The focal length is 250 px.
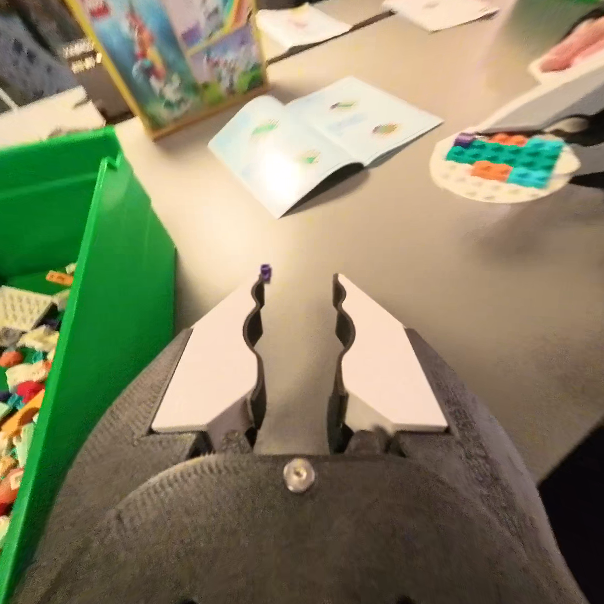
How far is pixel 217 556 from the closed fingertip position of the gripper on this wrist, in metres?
0.126

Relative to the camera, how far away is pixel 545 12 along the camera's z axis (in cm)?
42.3

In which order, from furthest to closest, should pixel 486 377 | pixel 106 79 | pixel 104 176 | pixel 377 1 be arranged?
pixel 377 1, pixel 106 79, pixel 486 377, pixel 104 176

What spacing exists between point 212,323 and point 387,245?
185mm

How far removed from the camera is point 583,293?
194 mm

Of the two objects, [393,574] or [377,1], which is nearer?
[393,574]

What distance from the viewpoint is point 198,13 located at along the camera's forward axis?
0.926 ft

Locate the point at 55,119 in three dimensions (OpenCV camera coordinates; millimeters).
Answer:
(-381, -282, 392)

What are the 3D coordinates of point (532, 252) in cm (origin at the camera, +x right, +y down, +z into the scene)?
(19.5, -4.2, 21.4)

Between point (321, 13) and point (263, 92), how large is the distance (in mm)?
308

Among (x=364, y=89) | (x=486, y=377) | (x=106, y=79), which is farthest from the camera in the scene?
(x=106, y=79)

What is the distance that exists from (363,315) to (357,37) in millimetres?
582

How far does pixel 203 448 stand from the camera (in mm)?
62

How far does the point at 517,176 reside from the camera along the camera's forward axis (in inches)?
4.80

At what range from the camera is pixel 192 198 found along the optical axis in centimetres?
28.2

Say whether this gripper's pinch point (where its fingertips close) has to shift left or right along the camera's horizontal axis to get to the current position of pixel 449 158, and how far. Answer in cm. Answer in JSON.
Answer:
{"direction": "right", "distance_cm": 8.0}

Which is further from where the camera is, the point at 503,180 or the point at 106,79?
the point at 106,79

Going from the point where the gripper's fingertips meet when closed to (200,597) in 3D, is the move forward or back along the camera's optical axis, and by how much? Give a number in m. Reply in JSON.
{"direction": "back", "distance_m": 0.115}

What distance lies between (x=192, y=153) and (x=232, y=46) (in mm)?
143

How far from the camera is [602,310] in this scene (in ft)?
0.612

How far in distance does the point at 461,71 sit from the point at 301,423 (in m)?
0.503

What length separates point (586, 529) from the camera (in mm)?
138

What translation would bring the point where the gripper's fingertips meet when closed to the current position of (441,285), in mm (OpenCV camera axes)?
(114, 2, 55)

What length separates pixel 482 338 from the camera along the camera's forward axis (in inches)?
7.29

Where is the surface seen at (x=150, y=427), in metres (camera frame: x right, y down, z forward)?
(-0.037, 0.031, 0.062)

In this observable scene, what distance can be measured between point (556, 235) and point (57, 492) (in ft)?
1.154
